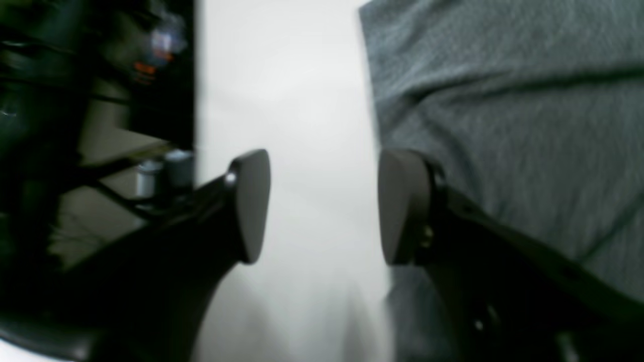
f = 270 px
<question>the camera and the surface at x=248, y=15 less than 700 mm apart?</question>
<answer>Yes</answer>
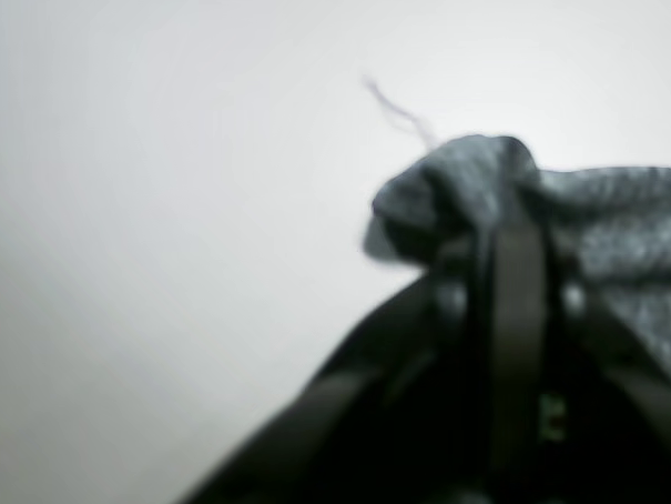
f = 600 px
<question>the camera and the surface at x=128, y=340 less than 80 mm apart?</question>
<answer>No</answer>
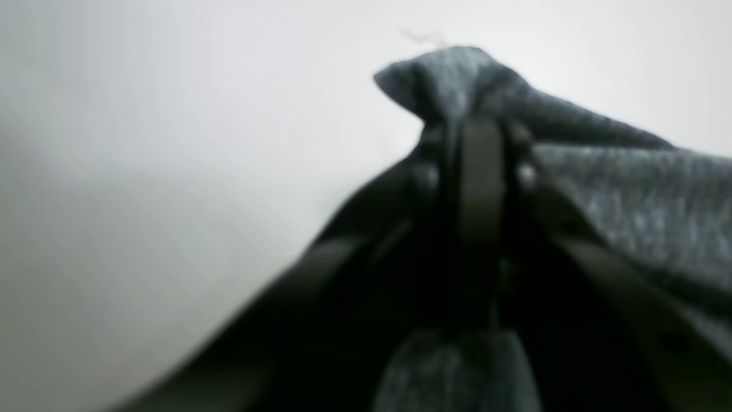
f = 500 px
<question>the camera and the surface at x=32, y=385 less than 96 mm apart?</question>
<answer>No</answer>
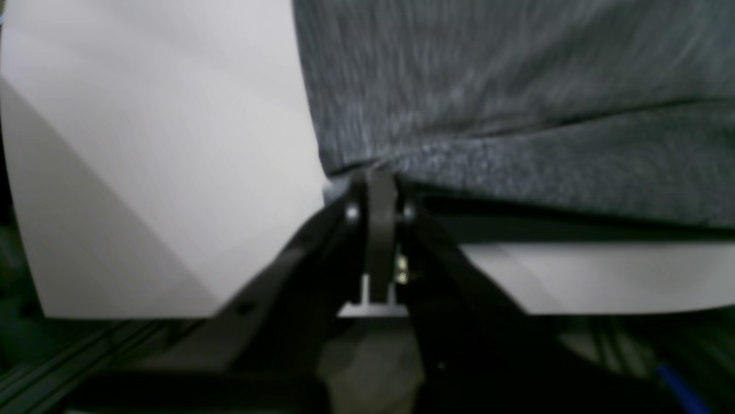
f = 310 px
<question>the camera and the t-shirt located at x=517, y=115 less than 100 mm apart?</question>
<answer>No</answer>
